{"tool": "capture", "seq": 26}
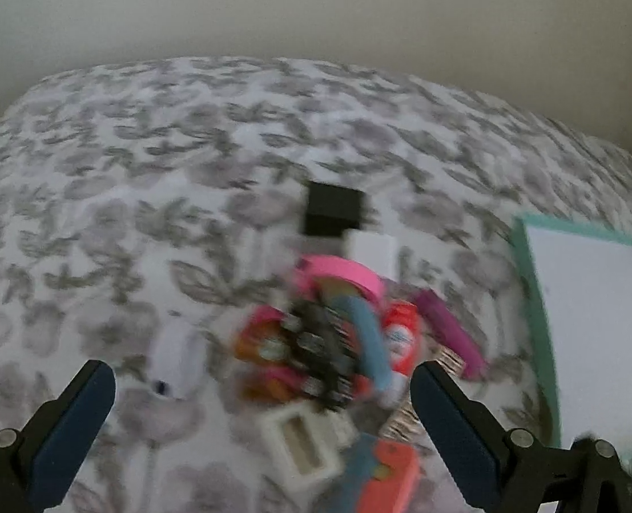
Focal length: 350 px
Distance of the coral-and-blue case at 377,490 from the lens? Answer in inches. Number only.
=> 6.7
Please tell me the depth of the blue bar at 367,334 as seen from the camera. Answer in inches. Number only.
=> 8.6
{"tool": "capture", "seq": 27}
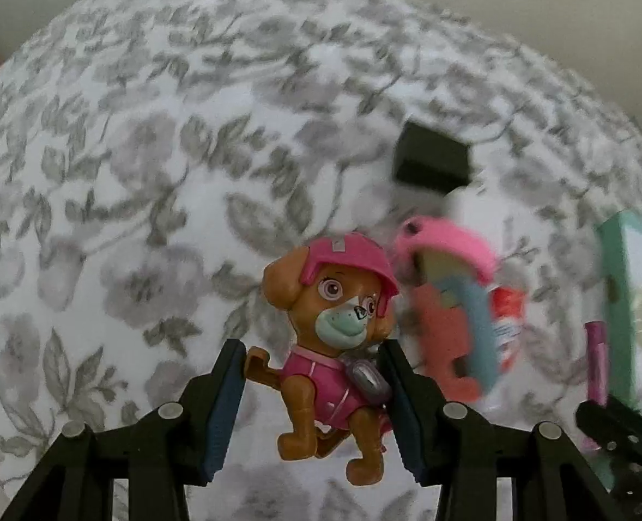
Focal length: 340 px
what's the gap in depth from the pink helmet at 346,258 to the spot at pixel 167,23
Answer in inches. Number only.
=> 8.0
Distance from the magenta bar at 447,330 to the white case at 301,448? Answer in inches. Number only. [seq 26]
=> 5.4
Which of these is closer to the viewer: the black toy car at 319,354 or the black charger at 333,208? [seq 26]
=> black toy car
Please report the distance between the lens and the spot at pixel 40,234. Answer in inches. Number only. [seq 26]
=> 11.5
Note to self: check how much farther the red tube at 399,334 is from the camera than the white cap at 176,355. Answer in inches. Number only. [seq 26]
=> 1.8
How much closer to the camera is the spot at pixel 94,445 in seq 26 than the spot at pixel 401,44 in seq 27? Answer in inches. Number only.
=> 4.3
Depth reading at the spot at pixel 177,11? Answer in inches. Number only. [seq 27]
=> 12.6
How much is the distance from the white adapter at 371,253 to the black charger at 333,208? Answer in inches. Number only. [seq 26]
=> 2.0
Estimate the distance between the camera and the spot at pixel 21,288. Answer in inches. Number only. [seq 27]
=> 7.0
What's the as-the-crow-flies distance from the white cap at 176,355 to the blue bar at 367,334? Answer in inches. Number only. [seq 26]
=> 4.7
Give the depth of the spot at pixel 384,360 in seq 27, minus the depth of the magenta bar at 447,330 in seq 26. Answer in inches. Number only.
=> -5.9
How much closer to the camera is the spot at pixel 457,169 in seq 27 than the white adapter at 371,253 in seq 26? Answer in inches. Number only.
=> 2.4
